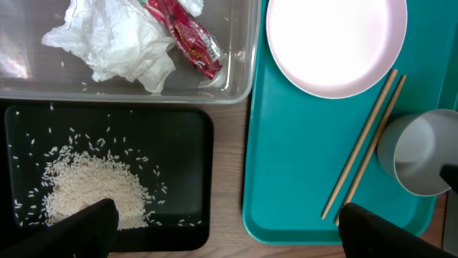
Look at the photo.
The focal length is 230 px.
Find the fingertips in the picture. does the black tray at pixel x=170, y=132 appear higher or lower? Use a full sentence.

The black tray at pixel x=170, y=132 is higher in the picture.

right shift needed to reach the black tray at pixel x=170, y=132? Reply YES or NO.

NO

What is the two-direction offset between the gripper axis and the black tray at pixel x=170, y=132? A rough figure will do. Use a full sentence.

To center the black tray at pixel x=170, y=132 on the tool axis, the gripper moves 8 cm to the left and 7 cm down.

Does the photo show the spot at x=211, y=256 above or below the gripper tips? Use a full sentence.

In the photo, the spot at x=211, y=256 is below the gripper tips.

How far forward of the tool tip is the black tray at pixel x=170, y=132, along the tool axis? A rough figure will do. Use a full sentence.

Projected onto the approach axis, the distance from the fingertips to the black tray at pixel x=170, y=132 comes to 21 cm.

